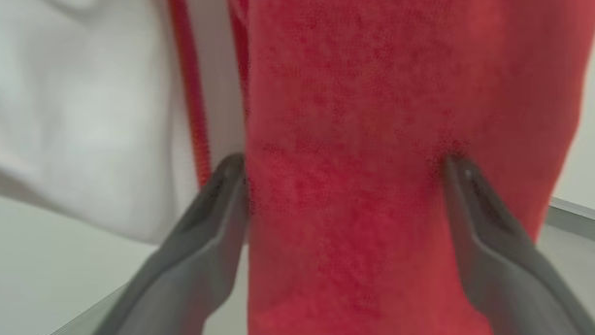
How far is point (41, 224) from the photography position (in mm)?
667

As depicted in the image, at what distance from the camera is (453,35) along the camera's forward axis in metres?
0.097

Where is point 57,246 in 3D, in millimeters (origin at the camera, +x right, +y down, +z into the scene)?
(-335, 109, 699)

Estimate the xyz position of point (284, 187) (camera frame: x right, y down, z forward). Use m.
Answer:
(-0.003, 0.004, 0.106)

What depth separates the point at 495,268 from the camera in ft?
0.256

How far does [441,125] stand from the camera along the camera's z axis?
4.17 inches

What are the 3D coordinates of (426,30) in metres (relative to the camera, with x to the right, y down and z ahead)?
(0.027, -0.029, 0.096)

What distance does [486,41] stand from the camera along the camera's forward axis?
9.9 cm

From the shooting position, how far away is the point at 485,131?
0.353 feet

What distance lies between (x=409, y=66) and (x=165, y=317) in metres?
0.067

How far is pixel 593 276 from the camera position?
76.3 cm

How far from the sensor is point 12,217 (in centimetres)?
63.6

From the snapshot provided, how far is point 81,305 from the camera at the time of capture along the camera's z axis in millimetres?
759
